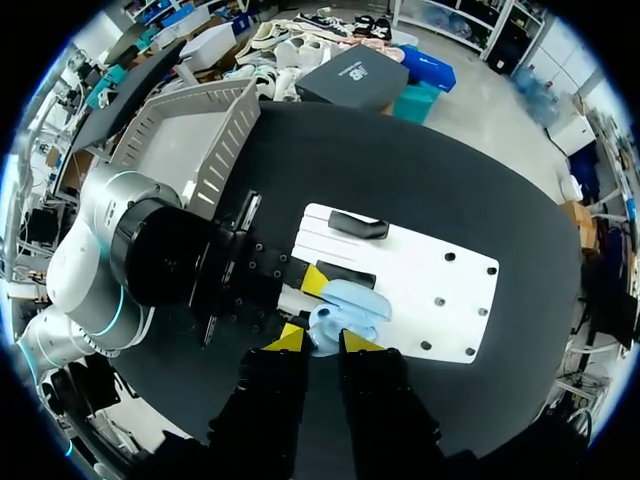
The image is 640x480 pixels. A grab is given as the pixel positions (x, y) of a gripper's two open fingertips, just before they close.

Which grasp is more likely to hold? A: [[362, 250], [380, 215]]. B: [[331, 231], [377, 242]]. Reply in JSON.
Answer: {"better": "A", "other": "too_narrow"}

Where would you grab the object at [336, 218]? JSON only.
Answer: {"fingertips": [[352, 245], [360, 213]]}

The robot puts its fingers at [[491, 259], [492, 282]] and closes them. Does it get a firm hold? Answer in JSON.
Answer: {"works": true}

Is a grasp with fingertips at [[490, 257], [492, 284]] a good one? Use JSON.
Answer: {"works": true}

